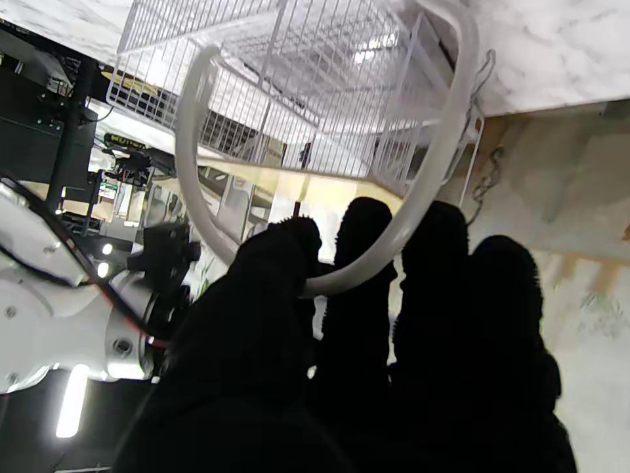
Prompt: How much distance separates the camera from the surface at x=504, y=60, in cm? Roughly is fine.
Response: 40 centimetres

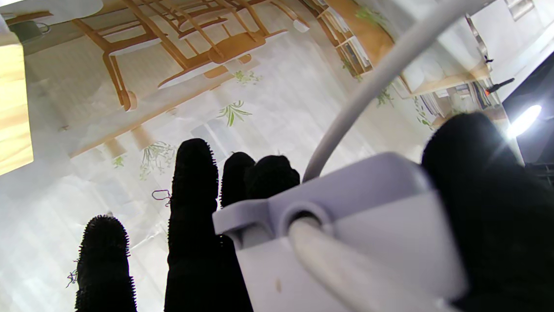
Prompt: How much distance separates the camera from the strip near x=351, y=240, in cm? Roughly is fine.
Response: 6 centimetres

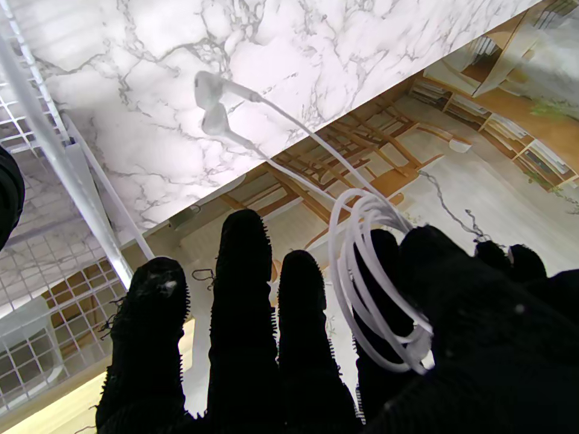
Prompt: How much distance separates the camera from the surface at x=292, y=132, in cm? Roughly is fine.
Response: 48 centimetres

